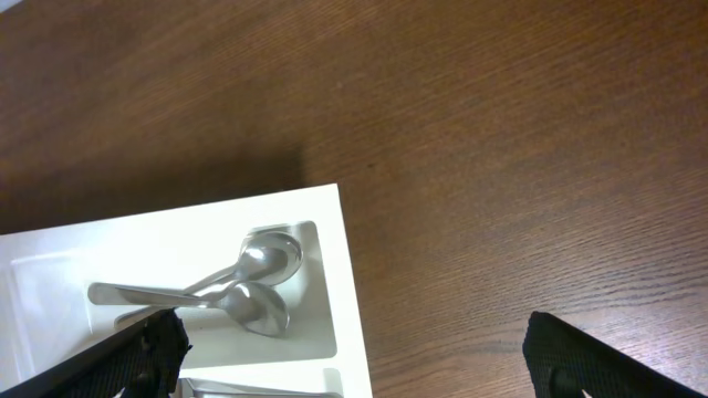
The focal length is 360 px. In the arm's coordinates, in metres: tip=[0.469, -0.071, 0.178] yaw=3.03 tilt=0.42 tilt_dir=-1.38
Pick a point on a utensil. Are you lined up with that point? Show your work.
Utensil: at (269, 263)
Spot straight below the gripper: (383, 237)
Gap right in the picture ≈ -0.085 m
Gap up in the picture ≈ -0.021 m
Picture right, in the arm's axes = (cos(yaw), sin(yaw)) = (cos(3.03), sin(3.03)) = (-0.994, 0.111)
Picture up, in the arm's axes = (-sin(yaw), cos(yaw)) = (-0.111, -0.994)
Move = gap right * picture right + gap up * picture up = -0.085 * (-0.994, 0.111) + (-0.021) * (-0.111, -0.994) = (0.087, 0.011) m
Goal = tip + move = (0.469, -0.071) + (0.087, 0.011) = (0.556, -0.060) m
Distance to move = sqrt(0.087^2 + 0.011^2) = 0.088 m
Lined up (within 0.02 m)? 0.088 >= 0.02, so no
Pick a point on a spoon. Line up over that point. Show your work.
Spoon: at (249, 300)
Spot straight below the gripper: (383, 237)
Gap right in the picture ≈ -0.102 m
Gap up in the picture ≈ -0.050 m
Picture right, in the arm's axes = (cos(yaw), sin(yaw)) = (cos(3.03), sin(3.03)) = (-0.994, 0.111)
Picture up, in the arm's axes = (-sin(yaw), cos(yaw)) = (-0.111, -0.994)
Move = gap right * picture right + gap up * picture up = -0.102 * (-0.994, 0.111) + (-0.050) * (-0.111, -0.994) = (0.107, 0.038) m
Goal = tip + move = (0.469, -0.071) + (0.107, 0.038) = (0.576, -0.033) m
Distance to move = sqrt(0.107^2 + 0.038^2) = 0.114 m
Lined up already (within 0.02 m)? 0.114 >= 0.02, so no
